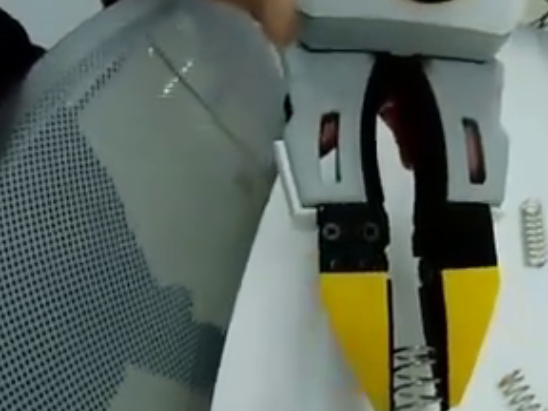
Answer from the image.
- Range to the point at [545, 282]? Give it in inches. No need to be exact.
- 8 inches
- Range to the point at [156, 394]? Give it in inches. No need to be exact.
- 9 inches
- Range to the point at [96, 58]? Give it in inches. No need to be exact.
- 9 inches
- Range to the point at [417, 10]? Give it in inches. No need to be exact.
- 4 inches
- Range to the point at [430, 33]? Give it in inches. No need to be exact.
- 5 inches
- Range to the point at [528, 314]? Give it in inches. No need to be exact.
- 8 inches
